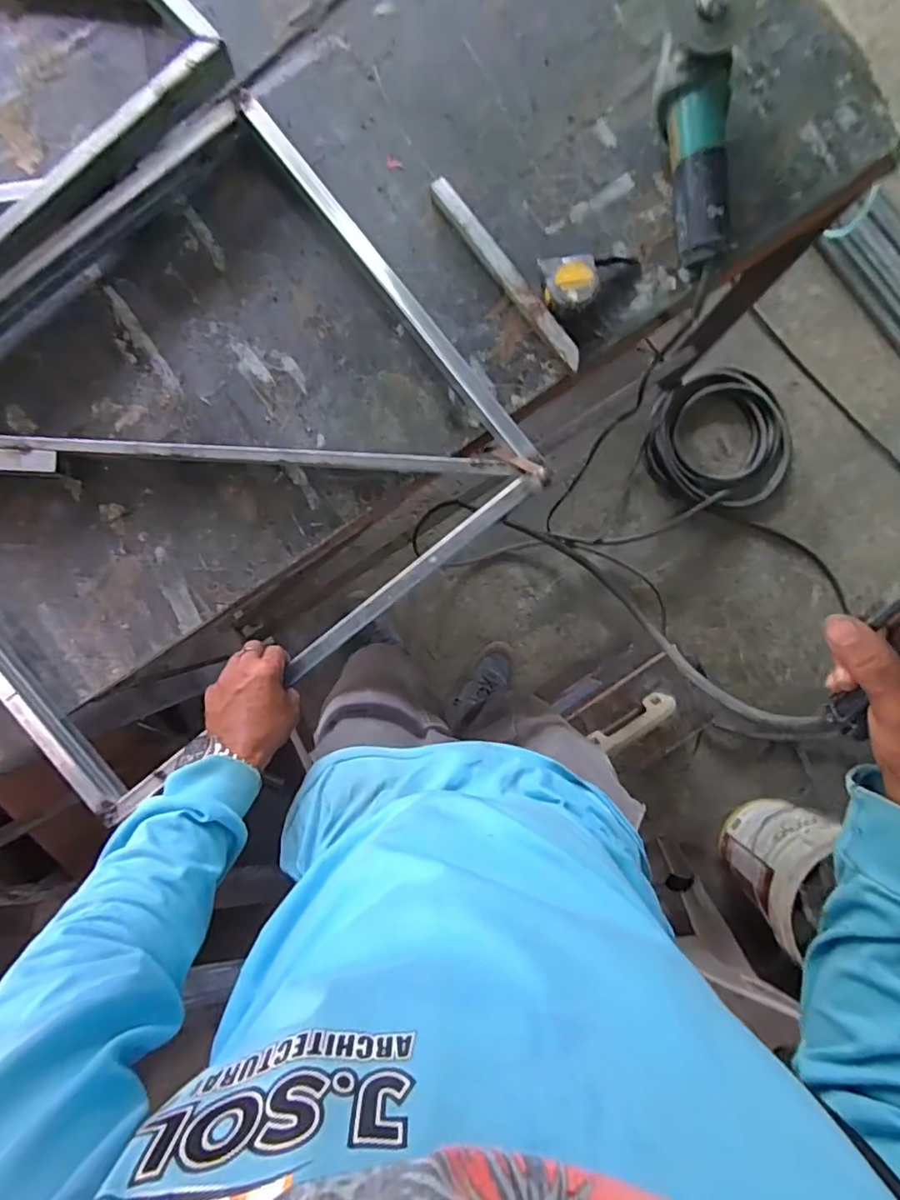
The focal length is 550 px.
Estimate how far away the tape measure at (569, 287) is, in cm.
64.3
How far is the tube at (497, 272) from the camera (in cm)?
65.3
